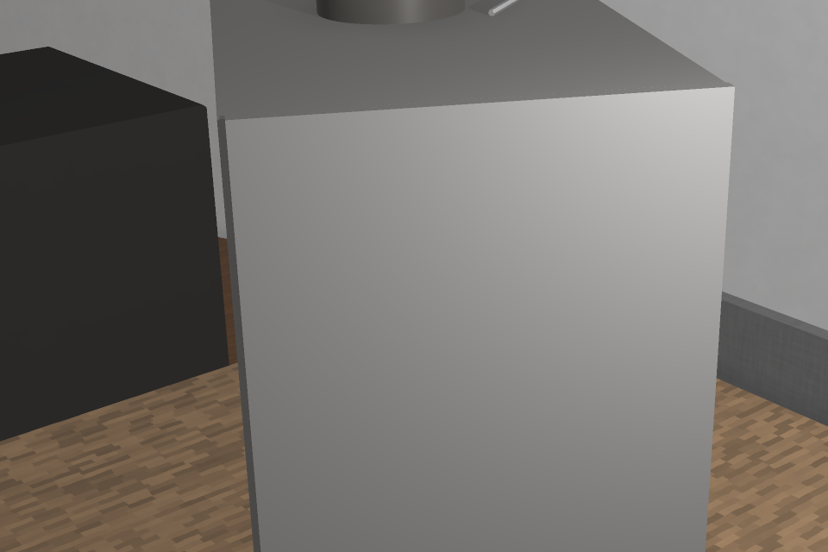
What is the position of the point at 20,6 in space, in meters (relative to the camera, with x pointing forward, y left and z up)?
(3.981, 1.169, 0.800)

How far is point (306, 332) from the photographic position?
0.63m

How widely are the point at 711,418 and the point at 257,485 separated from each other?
0.23m

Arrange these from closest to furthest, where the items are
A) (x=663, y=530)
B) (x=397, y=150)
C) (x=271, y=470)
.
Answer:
(x=397, y=150) → (x=271, y=470) → (x=663, y=530)

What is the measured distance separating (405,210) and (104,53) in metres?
3.44

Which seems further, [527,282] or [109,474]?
[109,474]

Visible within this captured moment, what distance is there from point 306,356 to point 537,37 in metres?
0.23

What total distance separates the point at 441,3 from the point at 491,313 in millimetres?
224

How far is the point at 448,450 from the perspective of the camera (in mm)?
662

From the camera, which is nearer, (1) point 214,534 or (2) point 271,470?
(2) point 271,470

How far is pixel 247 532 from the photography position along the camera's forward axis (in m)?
1.32

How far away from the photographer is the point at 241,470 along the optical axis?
4.696 feet

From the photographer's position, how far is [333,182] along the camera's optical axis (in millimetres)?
602

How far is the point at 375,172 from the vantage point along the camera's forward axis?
60.4 cm

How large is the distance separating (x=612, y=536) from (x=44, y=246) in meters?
1.37

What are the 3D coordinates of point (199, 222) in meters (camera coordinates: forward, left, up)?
(2.053, 0.328, 0.083)

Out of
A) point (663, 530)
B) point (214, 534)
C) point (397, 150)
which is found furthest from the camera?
point (214, 534)

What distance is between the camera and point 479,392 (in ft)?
2.14

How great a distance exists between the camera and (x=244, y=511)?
135.5cm

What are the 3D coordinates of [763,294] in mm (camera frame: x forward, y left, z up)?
(3100, -808, -43)

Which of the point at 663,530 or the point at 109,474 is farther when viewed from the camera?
the point at 109,474

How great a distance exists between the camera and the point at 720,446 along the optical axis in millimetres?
1451

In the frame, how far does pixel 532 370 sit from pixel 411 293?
0.243 ft
